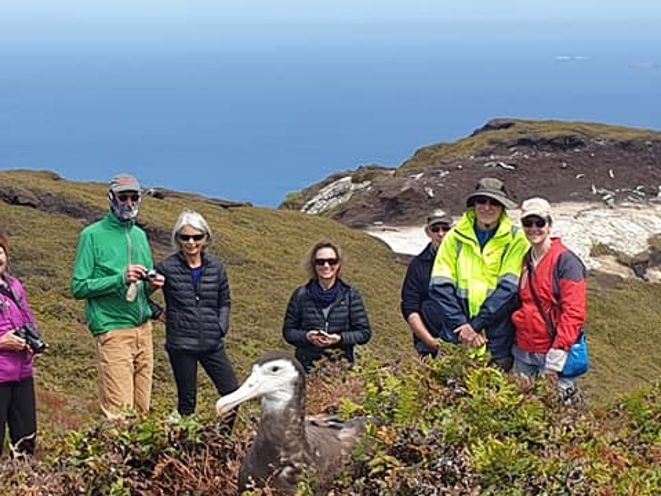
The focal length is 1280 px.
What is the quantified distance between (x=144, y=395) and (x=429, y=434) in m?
4.06

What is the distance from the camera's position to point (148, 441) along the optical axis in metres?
7.29

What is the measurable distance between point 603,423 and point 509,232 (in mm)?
1900

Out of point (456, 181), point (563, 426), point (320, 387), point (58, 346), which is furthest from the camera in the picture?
point (456, 181)

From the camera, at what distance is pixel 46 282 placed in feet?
81.7

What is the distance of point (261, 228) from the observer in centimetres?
3328

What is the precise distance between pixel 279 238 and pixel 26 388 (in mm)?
23912

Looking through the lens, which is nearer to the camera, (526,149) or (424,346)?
(424,346)

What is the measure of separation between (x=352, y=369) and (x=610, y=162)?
115 feet

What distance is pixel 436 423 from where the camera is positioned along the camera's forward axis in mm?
6923

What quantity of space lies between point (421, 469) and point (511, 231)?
3832 mm

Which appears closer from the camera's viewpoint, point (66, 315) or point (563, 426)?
point (563, 426)

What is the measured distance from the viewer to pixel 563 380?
9469 mm

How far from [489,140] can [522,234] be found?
121ft

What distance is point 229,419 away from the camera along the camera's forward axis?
758 cm

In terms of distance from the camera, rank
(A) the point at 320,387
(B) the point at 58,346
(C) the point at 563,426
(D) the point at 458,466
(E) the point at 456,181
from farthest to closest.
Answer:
(E) the point at 456,181 → (B) the point at 58,346 → (A) the point at 320,387 → (C) the point at 563,426 → (D) the point at 458,466

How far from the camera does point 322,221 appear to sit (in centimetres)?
3718

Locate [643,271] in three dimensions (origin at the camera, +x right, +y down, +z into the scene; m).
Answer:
(8.12, 0.62, 33.34)

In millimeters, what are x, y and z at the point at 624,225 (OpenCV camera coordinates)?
(8378, -614, 36698)

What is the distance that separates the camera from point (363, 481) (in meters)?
6.30

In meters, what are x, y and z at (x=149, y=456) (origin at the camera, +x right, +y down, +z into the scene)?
(-1.04, 1.19, 7.23)

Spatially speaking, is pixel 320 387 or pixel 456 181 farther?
pixel 456 181

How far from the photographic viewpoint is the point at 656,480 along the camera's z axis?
773 cm
